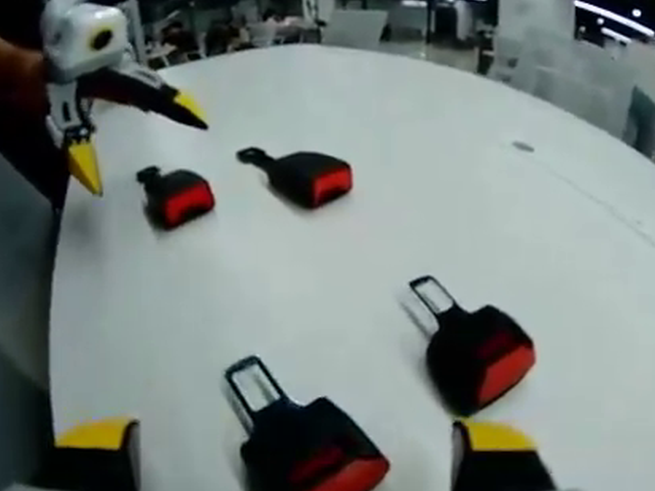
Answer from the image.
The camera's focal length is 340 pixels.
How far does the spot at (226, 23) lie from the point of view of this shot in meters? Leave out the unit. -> 4.788
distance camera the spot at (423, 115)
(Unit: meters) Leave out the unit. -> 0.524
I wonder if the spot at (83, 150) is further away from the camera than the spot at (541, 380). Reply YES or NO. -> YES
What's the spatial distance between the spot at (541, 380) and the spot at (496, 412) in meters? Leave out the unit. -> 0.040
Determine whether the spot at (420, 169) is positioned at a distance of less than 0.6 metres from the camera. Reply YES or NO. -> YES
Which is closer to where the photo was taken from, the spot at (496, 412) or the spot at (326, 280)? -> spot at (496, 412)
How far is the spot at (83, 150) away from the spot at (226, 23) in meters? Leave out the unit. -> 6.178
